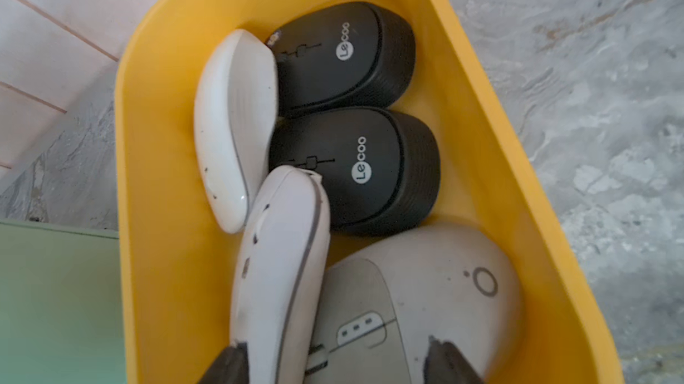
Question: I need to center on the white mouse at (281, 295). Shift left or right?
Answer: left

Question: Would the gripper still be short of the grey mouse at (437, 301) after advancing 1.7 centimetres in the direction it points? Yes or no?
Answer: yes

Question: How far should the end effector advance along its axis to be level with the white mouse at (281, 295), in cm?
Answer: 2.9

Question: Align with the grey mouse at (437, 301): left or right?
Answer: right

